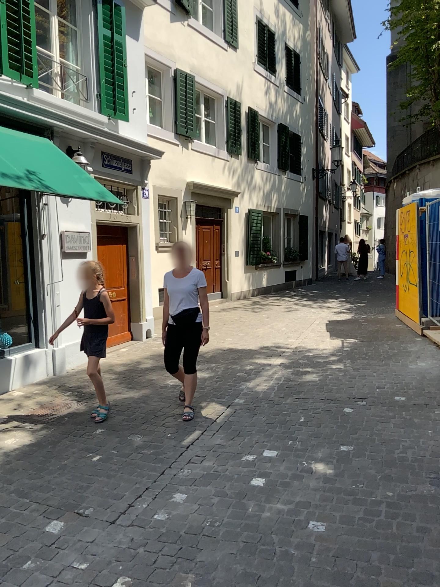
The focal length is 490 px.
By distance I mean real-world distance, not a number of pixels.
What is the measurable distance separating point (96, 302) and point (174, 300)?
27.7 inches

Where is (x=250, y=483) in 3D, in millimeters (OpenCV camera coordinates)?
(190, 1260, 3207)

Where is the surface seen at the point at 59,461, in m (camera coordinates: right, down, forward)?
(-1.19, 1.24, 3.60)

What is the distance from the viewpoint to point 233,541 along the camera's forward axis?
8.54 feet

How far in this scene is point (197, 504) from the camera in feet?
9.79

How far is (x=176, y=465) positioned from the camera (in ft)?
11.5

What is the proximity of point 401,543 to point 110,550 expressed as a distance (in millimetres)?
1512

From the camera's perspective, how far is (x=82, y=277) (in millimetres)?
4500

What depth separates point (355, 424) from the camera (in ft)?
13.5

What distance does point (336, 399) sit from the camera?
15.7 ft

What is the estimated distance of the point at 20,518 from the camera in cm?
288

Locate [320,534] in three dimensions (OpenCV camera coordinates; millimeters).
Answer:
(535, 1297, 2615)

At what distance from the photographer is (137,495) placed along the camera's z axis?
10.2ft

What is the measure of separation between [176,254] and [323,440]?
6.71 ft

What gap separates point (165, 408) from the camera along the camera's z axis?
472 centimetres
